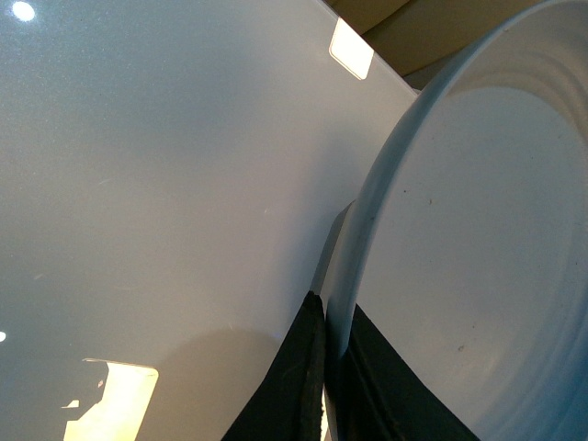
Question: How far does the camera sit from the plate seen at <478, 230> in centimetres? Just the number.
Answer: 14.3

